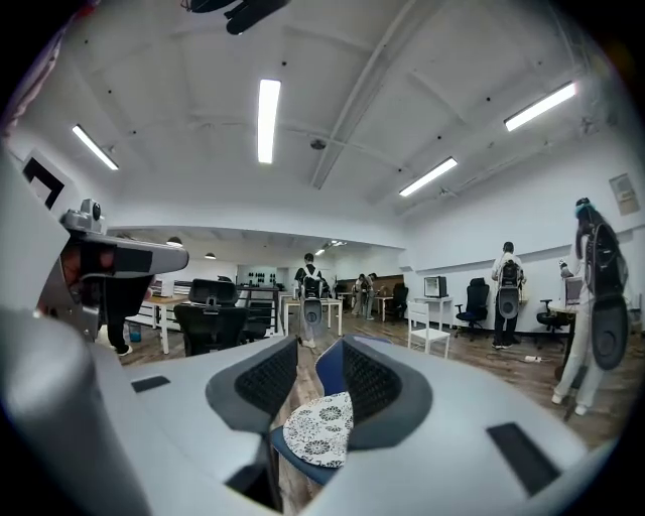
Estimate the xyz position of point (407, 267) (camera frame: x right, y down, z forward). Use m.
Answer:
(2.332, 0.218, 3.825)

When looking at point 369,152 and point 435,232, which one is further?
point 435,232

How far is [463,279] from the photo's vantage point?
252.7 cm

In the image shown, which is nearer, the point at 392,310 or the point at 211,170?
the point at 211,170

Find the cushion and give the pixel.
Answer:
[317,428]

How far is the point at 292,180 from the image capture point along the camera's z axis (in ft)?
10.18

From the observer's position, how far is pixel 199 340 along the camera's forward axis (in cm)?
86.0

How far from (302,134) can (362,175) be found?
176.1cm

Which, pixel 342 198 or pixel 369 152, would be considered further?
pixel 342 198

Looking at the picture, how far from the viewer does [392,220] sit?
3.83 meters

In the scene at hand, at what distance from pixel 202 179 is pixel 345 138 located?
9.577ft

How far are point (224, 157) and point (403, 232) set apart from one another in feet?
15.21

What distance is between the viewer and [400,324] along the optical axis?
136.52 inches

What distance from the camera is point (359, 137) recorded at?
6.635 ft

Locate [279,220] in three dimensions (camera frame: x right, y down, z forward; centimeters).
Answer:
(-83.8, -78.0, 289.9)

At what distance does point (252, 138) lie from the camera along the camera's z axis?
202.6 cm

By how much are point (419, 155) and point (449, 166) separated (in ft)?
2.47

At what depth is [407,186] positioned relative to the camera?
7.578 ft
